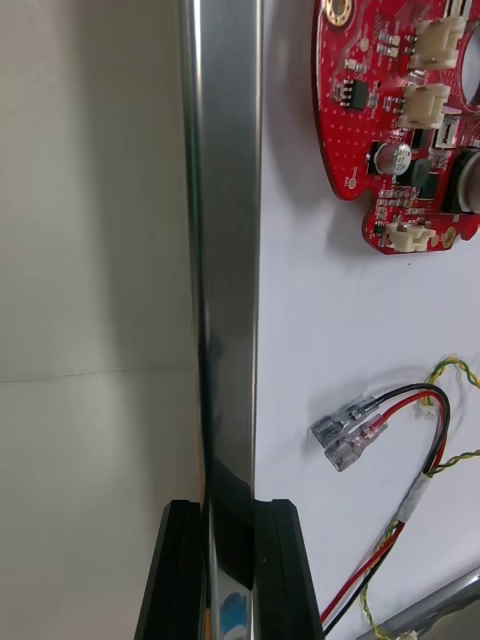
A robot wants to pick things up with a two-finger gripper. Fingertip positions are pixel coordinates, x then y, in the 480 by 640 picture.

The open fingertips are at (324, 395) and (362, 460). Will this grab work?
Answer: Yes

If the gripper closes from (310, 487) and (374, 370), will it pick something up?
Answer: Yes

